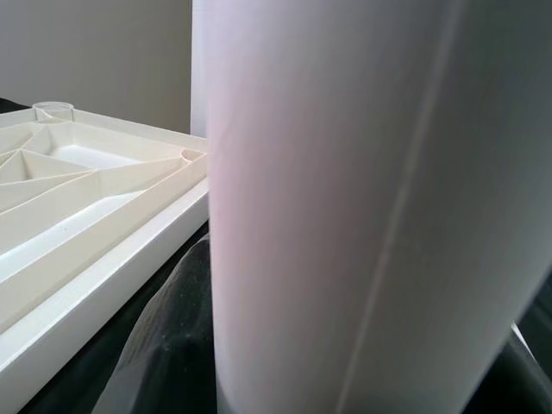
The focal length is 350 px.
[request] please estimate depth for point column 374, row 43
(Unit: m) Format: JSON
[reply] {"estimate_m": 0.043}
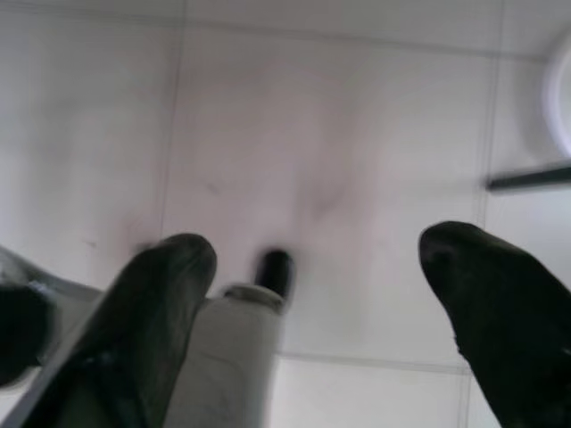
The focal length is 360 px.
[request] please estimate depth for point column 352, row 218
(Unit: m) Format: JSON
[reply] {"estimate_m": 0.625}
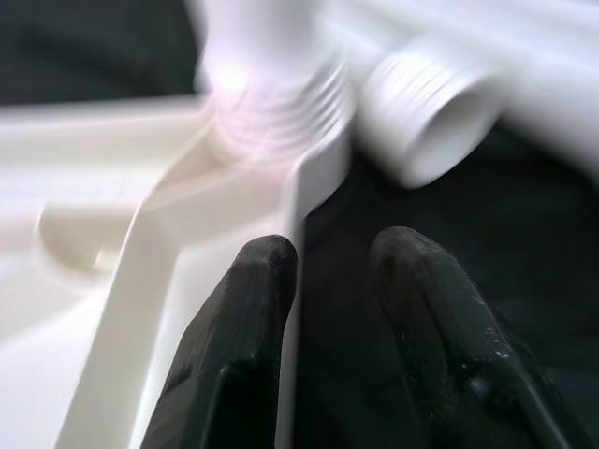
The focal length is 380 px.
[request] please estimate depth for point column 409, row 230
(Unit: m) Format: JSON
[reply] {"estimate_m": 0.095}
